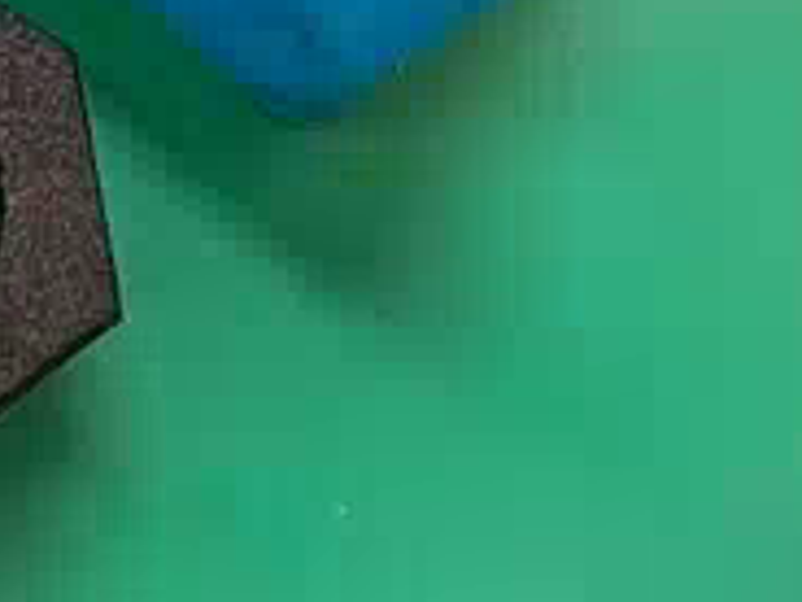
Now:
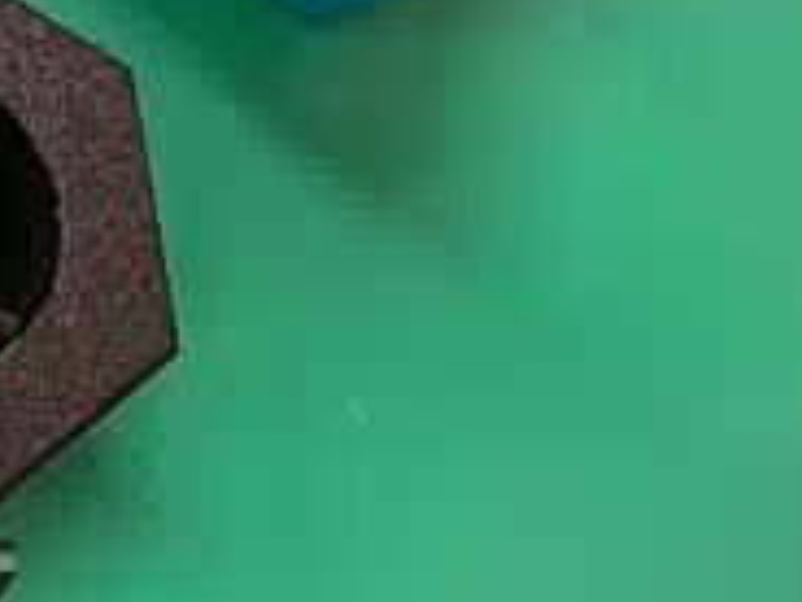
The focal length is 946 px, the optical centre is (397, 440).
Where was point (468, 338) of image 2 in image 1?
[458, 434]
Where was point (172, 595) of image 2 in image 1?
out of view
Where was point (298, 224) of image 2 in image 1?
[277, 327]
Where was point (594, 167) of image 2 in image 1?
[584, 253]
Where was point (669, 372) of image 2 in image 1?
[670, 458]
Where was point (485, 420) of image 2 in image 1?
[479, 519]
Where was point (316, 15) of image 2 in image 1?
[290, 116]
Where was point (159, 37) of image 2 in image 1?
[128, 144]
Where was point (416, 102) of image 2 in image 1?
[397, 197]
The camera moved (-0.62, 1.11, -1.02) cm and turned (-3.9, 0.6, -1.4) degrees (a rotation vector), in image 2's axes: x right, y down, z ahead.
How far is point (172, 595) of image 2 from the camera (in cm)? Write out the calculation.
Same point in image 1: out of view, so can't triangulate
Estimated depth ~ 22.3 cm
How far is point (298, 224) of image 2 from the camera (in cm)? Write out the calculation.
Same point in image 1: (277, 327)
Lens distortion: small
Corrected for the turn = (277, 327) rotated by (3.9, -0.6, 1.4) degrees = (269, 258)
Shift in y = 258 - 224 = 34 px
Pixels from centre = 258 - 440 = -182 px
Depth = (focal length * move down - pixels from centre * move ahead) / shift = (946 * 1.11 - (-182) * (-1.02)) / 34 = (1050.06 - 185.64) / 34 = 864.42 / 34 = 25.4 cm
